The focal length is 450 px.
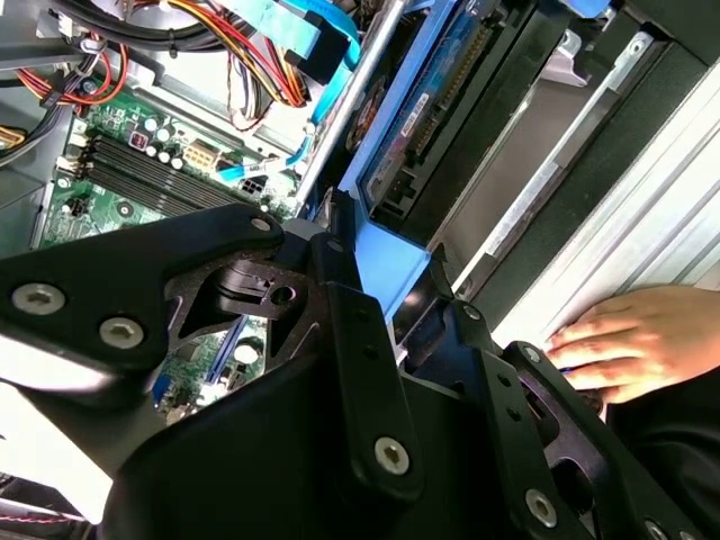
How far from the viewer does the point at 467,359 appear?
4.04 inches

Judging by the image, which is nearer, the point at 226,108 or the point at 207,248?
the point at 207,248

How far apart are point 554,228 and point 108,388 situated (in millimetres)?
167

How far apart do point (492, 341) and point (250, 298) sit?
63mm

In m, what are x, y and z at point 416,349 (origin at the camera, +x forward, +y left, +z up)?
(0.130, -0.017, -0.024)

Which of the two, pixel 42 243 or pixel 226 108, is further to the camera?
pixel 42 243

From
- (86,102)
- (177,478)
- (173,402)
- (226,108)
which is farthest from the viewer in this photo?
(173,402)

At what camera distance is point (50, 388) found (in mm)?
60

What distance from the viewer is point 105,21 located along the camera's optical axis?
214 mm

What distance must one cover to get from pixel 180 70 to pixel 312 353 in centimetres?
28.0

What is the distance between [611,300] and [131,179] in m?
0.408

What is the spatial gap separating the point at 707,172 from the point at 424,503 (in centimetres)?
41.1

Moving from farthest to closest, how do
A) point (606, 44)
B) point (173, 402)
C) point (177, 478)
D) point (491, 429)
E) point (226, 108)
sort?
1. point (173, 402)
2. point (226, 108)
3. point (606, 44)
4. point (491, 429)
5. point (177, 478)

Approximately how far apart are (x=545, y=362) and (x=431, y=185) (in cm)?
7.1

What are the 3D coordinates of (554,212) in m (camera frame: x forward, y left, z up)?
(0.175, -0.077, 0.022)

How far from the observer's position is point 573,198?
0.173 metres

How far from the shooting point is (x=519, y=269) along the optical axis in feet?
0.614

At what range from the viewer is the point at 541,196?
0.176 metres

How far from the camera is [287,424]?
0.069 m

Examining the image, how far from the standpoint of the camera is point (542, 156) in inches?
6.94

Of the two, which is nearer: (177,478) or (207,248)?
(177,478)

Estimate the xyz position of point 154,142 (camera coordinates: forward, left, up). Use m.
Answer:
(0.304, 0.140, 0.086)

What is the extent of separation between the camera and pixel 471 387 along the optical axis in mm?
95
